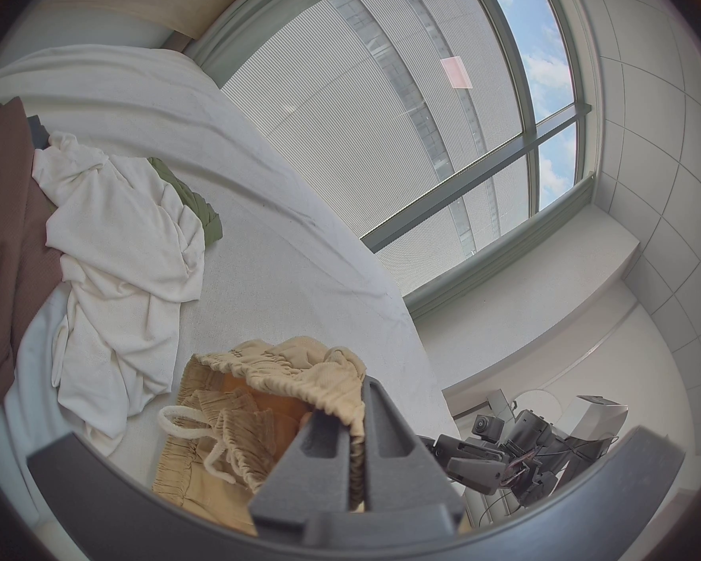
1. Assess if pixel [363, 233] is at a larger distance from the camera than pixel [375, 146].
Yes
2. depth of pixel [360, 156]
No need to be exact.
110 centimeters
3. Which one is closer up, pixel [443, 122] or pixel [439, 450]?
Pixel [439, 450]
4. Estimate how far from the lens pixel [436, 215] is. No need to be exact.
141 centimeters
5. How far would I have to move to get from pixel [360, 156] to pixel [436, 215] in a straight line? No need to be exact.
71 centimeters
6. In this picture, how far from the camera is pixel [434, 131]? No need to be exact.
105 centimeters
